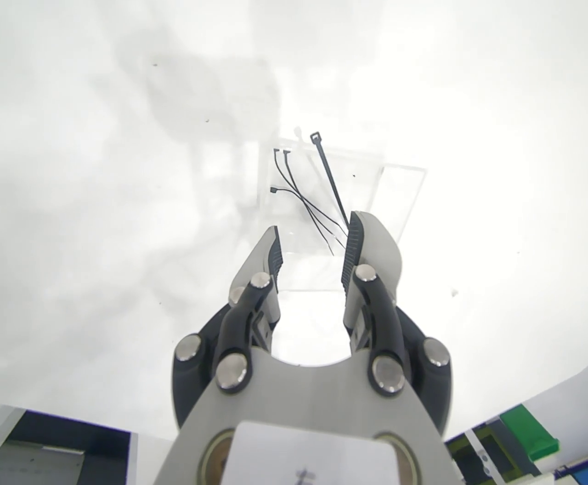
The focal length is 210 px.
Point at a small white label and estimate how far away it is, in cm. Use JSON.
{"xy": [266, 453], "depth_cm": 4.3}
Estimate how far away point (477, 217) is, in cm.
19.7
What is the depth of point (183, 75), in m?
0.116
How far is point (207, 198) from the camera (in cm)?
14.7
